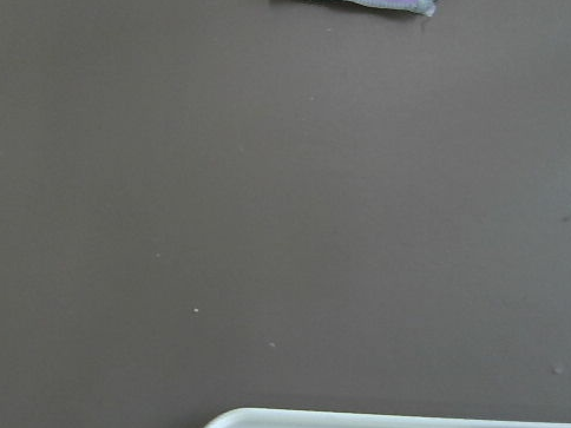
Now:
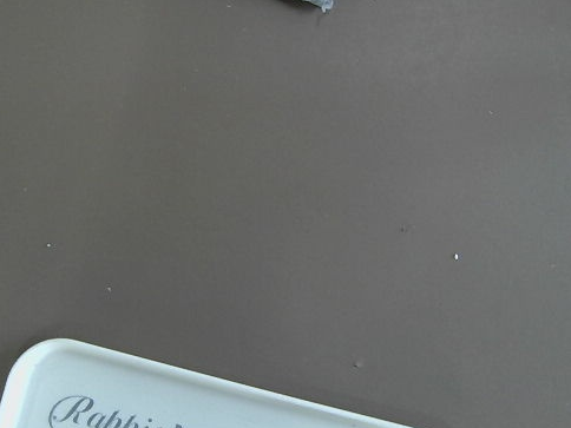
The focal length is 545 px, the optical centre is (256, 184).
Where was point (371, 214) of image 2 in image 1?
[528, 210]
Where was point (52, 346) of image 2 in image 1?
[227, 419]
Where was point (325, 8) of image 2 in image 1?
[429, 14]
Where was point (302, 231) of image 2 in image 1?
[462, 242]
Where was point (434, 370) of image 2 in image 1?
out of view
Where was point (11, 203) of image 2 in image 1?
[146, 271]
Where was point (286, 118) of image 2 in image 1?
[415, 129]
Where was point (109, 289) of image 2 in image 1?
[272, 343]
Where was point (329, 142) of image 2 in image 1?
[466, 145]
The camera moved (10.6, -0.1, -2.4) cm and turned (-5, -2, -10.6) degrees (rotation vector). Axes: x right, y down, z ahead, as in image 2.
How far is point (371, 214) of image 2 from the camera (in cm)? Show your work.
Same point in image 1: (528, 210)
Lens distortion: small
With the camera's turn undone = (528, 210) rotated by (5, 2, 10.6) degrees = (546, 215)
Shift in x = 546 - 371 = 175 px
Pixels from centre = 546 - 256 = 290 px
Depth = (focal length * move right - pixels from centre * move ahead) / shift = (545 * 10.6 - 290 * (-2.4)) / 175 = (5777 - (-696)) / 175 = 6473 / 175 = 37.0 cm
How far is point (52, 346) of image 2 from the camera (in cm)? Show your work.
Same point in image 1: (227, 419)
Lens distortion: small
With the camera's turn undone = (227, 419) rotated by (5, 2, 10.6) degrees = (210, 357)
Shift in x = 210 - 52 = 158 px
Pixels from centre = 210 - 256 = -46 px
Depth = (focal length * move right - pixels from centre * move ahead) / shift = (545 * 10.6 - (-46) * (-2.4)) / 158 = (5777 - 110.4) / 158 = 5666.6 / 158 = 35.9 cm
